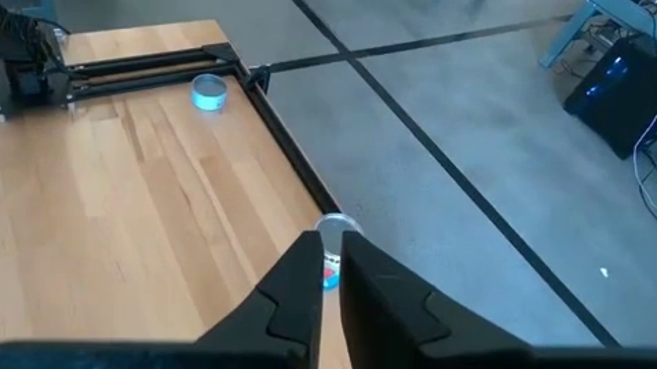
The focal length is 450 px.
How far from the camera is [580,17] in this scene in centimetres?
282.7

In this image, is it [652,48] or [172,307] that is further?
[652,48]

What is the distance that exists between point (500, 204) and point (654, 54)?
1.236 m

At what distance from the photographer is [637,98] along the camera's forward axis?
2540 millimetres

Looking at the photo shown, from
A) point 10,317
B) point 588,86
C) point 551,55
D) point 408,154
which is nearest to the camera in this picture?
point 10,317

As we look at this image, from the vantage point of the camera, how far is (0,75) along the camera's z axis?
664 mm

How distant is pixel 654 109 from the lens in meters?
2.483

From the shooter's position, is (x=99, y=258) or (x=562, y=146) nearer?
(x=99, y=258)

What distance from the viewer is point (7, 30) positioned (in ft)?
1.836

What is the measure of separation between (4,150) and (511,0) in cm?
392.7

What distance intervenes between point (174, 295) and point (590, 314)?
1807mm

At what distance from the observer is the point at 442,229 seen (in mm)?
1930

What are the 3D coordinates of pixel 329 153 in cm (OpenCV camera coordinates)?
(0.1, -14.1, 204.4)

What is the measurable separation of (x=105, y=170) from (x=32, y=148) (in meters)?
0.119

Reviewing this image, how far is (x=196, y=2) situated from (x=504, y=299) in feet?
7.424

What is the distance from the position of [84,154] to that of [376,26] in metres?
2.548

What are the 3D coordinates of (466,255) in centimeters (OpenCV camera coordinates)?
(55.3, 28.8, 187.7)

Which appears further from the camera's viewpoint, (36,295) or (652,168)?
(652,168)

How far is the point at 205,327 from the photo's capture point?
0.562m

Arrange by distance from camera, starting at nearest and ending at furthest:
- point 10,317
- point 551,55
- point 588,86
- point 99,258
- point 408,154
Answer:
1. point 10,317
2. point 99,258
3. point 408,154
4. point 588,86
5. point 551,55

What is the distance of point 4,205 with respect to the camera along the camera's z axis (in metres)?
0.583

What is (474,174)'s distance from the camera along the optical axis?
221.2cm

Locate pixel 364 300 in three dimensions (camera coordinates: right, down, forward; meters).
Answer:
(0.007, 0.022, 0.088)
